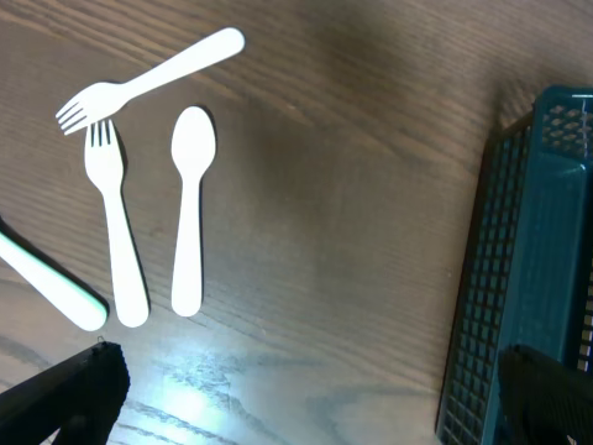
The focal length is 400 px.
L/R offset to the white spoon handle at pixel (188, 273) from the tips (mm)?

93 millimeters left.

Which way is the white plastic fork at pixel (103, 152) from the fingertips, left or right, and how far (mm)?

158 millimeters left.

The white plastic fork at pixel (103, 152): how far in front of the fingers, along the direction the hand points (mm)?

231 millimeters.

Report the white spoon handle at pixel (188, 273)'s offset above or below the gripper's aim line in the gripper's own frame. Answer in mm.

102 millimeters down.

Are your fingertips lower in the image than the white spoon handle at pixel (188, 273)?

Yes.

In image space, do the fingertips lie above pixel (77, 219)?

No.

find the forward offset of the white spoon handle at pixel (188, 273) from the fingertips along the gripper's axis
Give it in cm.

19.5 centimeters.

